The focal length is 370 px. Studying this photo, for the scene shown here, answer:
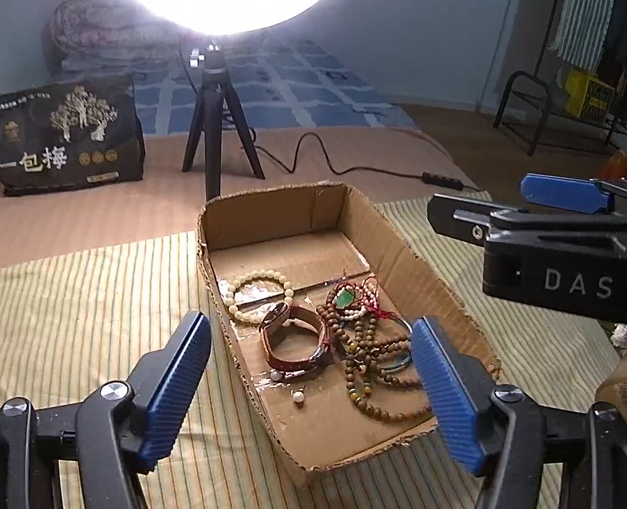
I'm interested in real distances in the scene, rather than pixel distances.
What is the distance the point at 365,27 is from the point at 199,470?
178.9 centimetres

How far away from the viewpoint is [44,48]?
75.2cm

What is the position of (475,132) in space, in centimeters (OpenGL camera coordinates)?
(83.6, 61.1, -167.2)

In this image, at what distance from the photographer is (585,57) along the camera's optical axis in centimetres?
135.2

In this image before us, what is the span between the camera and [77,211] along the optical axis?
0.388 metres

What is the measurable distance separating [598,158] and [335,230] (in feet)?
8.053

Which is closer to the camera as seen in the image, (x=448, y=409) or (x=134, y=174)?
(x=448, y=409)

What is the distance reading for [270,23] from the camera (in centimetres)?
30.9

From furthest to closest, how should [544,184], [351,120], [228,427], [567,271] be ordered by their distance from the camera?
[351,120] > [228,427] > [544,184] > [567,271]

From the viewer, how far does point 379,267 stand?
361 millimetres

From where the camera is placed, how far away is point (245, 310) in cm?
31.6

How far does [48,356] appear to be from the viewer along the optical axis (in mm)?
246

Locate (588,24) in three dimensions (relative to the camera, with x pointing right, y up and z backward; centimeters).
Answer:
(146.3, 116.1, -120.9)

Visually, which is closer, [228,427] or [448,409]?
[448,409]

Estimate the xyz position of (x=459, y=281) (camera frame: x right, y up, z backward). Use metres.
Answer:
(0.161, -0.032, -0.381)

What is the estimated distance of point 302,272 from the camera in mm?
356

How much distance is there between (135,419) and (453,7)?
2.052m

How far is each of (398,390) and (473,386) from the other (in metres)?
0.205

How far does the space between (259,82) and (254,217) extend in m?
0.626

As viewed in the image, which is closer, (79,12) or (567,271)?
(567,271)

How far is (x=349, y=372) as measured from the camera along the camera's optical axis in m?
0.274

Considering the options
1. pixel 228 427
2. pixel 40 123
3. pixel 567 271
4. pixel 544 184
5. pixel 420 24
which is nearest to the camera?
pixel 567 271

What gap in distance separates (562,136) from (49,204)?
2601 millimetres
